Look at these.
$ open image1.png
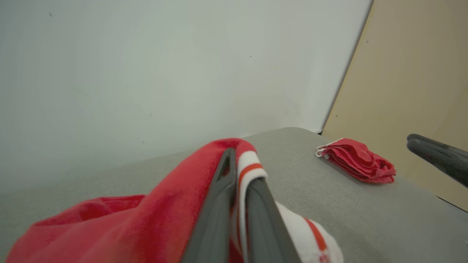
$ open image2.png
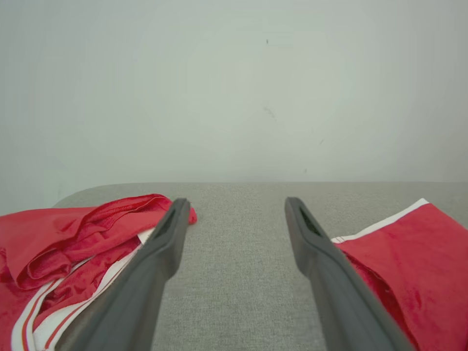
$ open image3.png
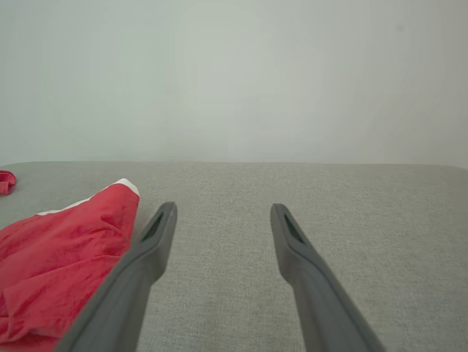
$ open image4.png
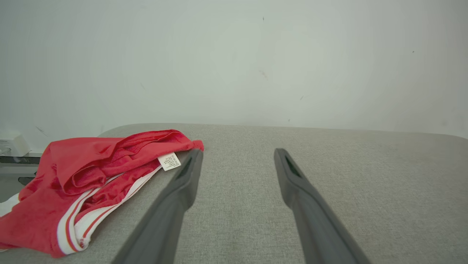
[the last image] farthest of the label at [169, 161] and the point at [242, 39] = point at [242, 39]
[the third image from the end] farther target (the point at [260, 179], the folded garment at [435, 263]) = point at [260, 179]
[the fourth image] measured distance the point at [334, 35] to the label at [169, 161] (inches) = 25.2
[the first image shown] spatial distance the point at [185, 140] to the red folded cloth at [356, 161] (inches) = 21.2
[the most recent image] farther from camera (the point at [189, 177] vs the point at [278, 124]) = point at [278, 124]
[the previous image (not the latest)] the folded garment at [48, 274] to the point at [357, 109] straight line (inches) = 26.6
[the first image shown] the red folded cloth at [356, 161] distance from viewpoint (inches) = 14.4
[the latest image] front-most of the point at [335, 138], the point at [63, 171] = point at [63, 171]
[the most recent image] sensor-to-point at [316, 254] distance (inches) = 2.2
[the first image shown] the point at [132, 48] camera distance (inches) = 18.1
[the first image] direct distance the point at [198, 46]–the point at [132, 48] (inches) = 7.7
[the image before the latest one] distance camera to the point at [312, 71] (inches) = 23.0
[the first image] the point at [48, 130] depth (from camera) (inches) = 16.3
